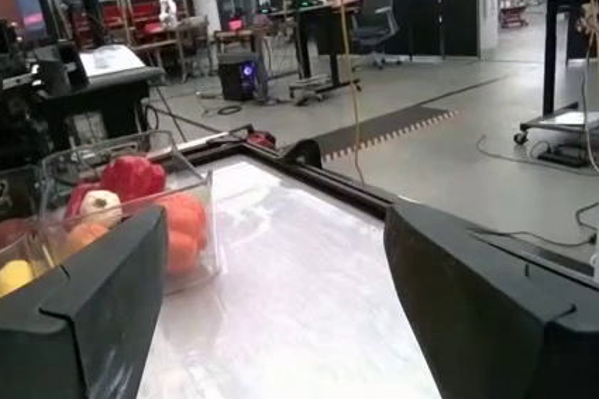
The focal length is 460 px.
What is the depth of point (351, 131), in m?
3.818
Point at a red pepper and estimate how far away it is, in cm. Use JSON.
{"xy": [133, 176], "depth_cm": 51.3}
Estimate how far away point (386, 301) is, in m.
0.379
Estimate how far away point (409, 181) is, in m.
2.717
